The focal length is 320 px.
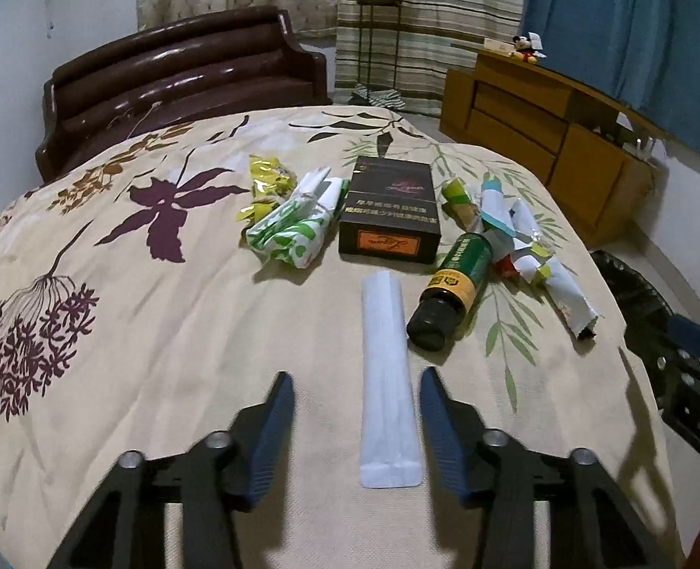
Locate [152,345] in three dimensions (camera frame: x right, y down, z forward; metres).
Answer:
(-0.098, 0.029, 0.131)

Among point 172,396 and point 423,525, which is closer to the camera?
point 423,525

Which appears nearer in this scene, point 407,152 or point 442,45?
point 407,152

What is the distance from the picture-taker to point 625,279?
333 mm

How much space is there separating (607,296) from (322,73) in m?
2.110

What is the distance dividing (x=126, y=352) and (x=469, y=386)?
0.542 feet

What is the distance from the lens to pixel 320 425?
0.364 ft

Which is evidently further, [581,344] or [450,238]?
[450,238]

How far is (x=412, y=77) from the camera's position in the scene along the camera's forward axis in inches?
77.50

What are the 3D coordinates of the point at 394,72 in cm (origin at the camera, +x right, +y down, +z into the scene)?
(31.6, -157.7, 193.6)

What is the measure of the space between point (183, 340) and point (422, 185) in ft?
0.546

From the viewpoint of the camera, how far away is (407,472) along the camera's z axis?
98 millimetres

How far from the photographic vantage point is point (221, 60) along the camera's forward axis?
1717 mm

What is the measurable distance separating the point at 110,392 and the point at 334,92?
271.3 centimetres

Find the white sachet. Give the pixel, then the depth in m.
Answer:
(386, 377), 0.122 m

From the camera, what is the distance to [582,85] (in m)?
0.844

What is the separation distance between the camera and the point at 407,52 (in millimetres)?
1821

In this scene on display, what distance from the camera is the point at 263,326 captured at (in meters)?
0.143
